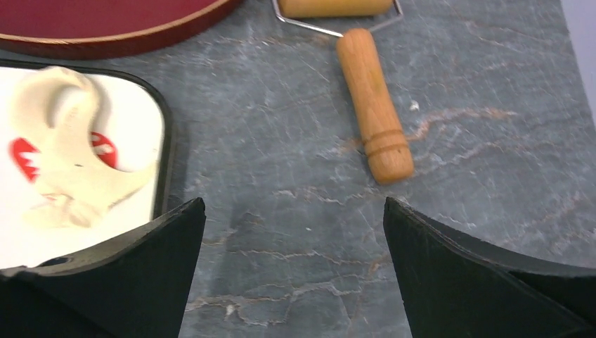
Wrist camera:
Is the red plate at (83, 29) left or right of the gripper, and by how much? Left 0.15 meters.
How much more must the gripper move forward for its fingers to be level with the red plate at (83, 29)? Approximately 0.13 meters.
